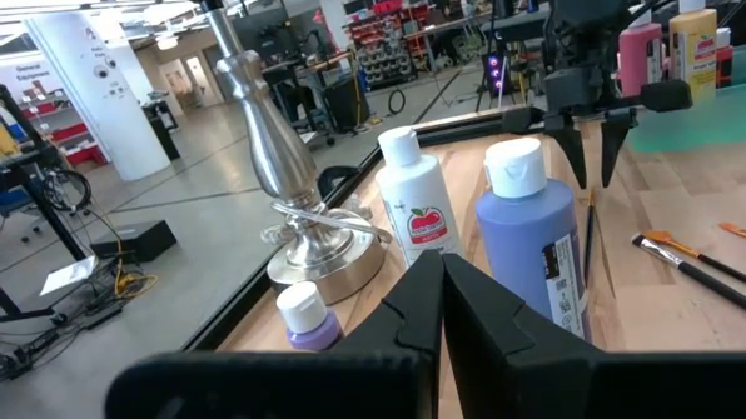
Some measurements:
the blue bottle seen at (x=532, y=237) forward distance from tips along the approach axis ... 3.6 inches
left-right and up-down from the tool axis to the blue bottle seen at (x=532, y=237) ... 2.2 inches to the right; 1.3 inches down
